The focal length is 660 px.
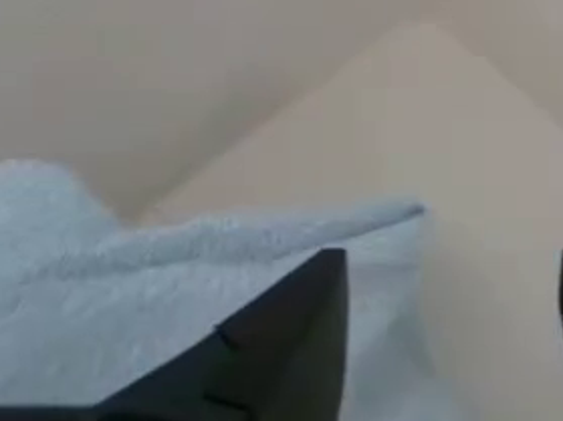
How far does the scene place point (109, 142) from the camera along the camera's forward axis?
33.2cm

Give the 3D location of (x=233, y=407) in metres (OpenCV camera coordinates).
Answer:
(-0.004, 0.018, 0.062)

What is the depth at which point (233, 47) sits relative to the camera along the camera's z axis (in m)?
0.342

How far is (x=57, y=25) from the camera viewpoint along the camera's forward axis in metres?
0.284

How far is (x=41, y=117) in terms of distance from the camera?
0.303 metres

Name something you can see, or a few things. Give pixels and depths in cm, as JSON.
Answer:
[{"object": "bin", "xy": [287, 21], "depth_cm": 35.1}]

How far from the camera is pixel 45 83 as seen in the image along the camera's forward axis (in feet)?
0.969

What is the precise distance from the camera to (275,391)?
0.068m

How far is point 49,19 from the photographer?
281 mm

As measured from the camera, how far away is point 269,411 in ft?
0.218
